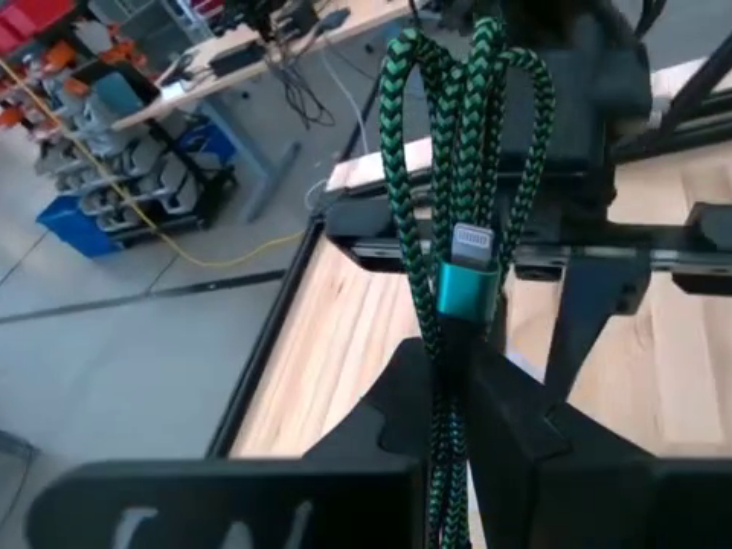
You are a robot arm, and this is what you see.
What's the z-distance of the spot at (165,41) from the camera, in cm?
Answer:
The range from the camera to the spot at (165,41) is 419.7 cm.
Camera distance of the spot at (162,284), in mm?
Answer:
From the viewpoint of this photo, the spot at (162,284) is 3051 mm away.
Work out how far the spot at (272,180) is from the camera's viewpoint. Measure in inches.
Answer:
From the viewpoint of this photo, the spot at (272,180) is 122.8 in away.
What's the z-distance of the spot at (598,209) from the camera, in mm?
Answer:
The spot at (598,209) lies at roughly 189 mm from the camera.
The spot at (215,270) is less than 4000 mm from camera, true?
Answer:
Yes
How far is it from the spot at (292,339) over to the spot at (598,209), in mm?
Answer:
Taking depth into account, the spot at (292,339) and the spot at (598,209) are 559 mm apart.
